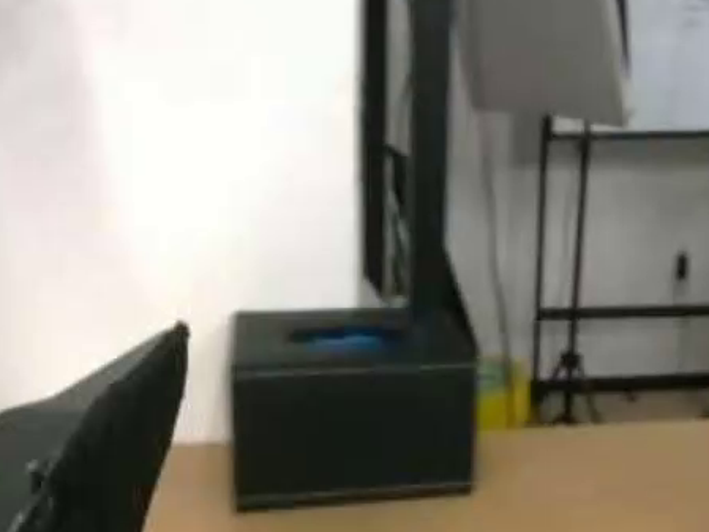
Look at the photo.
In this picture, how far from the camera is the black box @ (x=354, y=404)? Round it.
61 centimeters
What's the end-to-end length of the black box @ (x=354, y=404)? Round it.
19 centimeters
